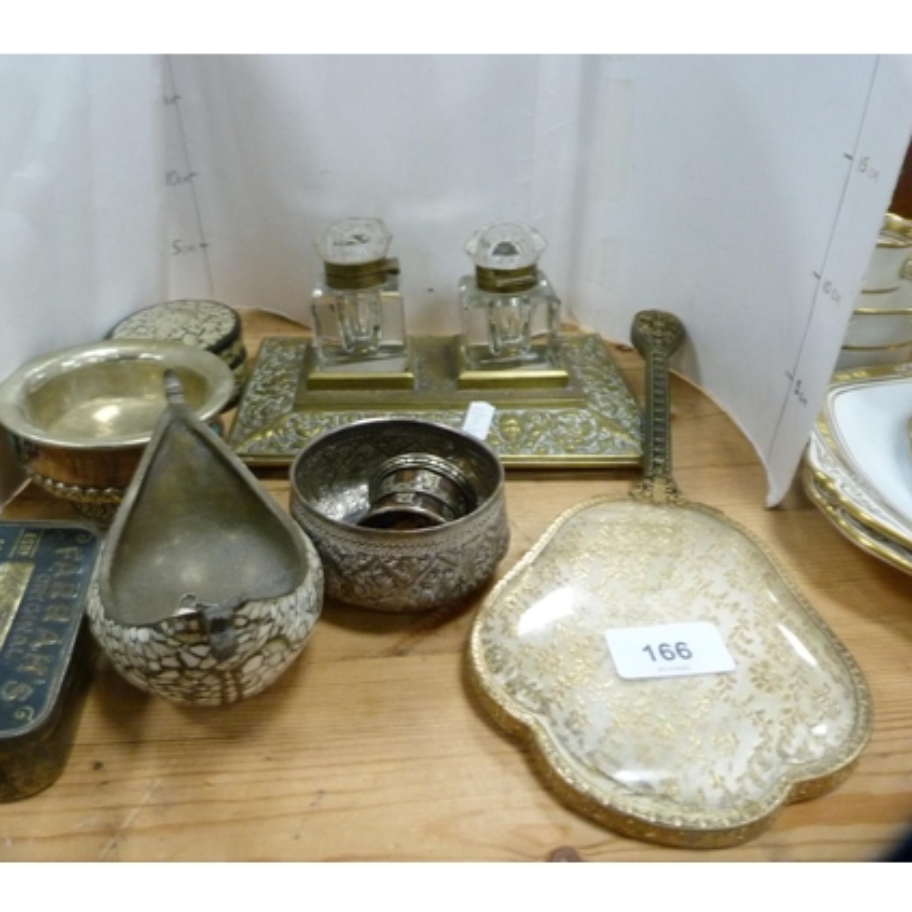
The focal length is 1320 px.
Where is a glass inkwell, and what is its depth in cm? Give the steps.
Pixel: (358, 309)
Edge pixels: (354, 218), (361, 384)
Apparent span = sqrt((361 - 354)^2 + (384 - 218)^2) = 166 px
True span: about 8.8 cm
Depth = focal length * true span / apparent span = 1320 * 8.8 / 166 = 70.0 cm
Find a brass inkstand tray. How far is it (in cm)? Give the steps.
Pixel: (445, 397)
Edge pixels: (242, 397), (639, 415)
Apparent span = sqrt((639 - 242)^2 + (415 - 397)^2) = 397 px
True span: about 20.5 cm
Depth = focal length * true span / apparent span = 1320 * 20.5 / 397 = 68.2 cm
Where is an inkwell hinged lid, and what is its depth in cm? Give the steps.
Pixel: (356, 255)
Edge pixels: (318, 249), (397, 261)
Apparent span = sqrt((397 - 318)^2 + (261 - 249)^2) = 80 px
True span: about 4.2 cm
Depth = focal length * true span / apparent span = 1320 * 4.2 / 80 = 69.3 cm
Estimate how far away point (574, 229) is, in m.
0.758
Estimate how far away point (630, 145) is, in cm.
71.1
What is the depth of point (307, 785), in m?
0.523
